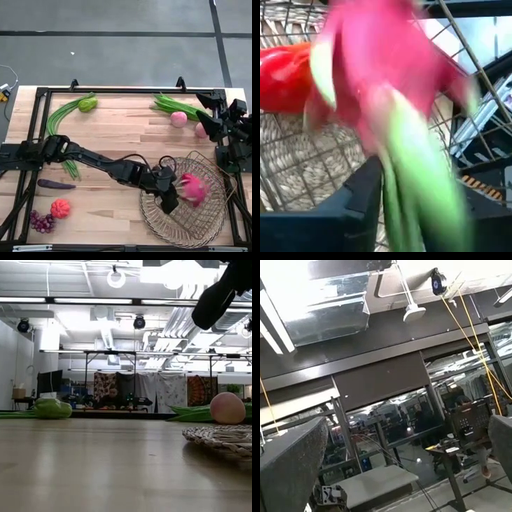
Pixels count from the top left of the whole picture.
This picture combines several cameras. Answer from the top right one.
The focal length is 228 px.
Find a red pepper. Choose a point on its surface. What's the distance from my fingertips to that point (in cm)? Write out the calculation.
Where the fingertips would meet: at (400, 167), depth ≈ 11.0 cm
Red pepper: at (277, 73), depth ≈ 18.4 cm
Ahead = object depth - fingertip depth = 18.4 - 11.0 = 7.4 cm
Right of the fingertips ≈ -9.3 cm
Down from the fingertips ≈ -6.3 cm
Distance = sqrt(ahead^2 + right^2 + down^2) = sqrt(7.4^2 + (-9.3)^2 + (-6.3)^2) = 13.5 cm
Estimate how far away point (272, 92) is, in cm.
18.7
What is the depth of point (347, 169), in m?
0.244
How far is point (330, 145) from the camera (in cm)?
24.3
